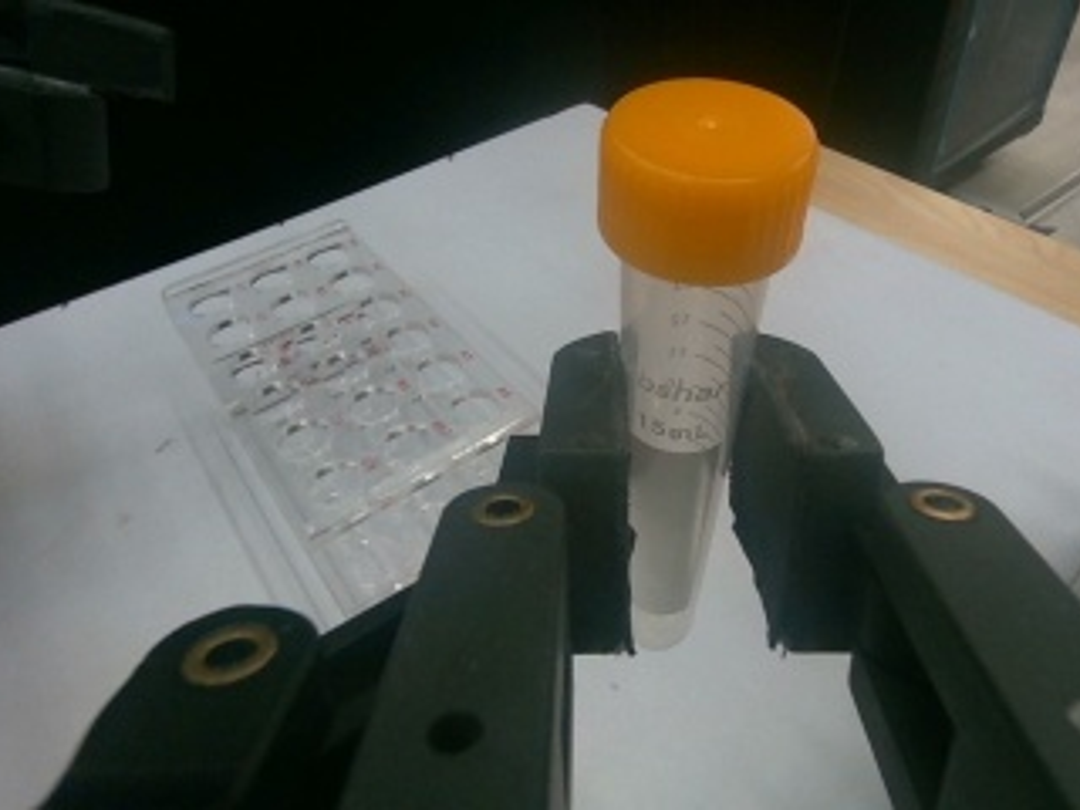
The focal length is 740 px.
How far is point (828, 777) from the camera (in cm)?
21.8
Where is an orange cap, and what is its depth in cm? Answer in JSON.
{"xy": [710, 143], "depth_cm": 5.9}
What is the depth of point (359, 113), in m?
0.701
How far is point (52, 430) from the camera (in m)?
0.334
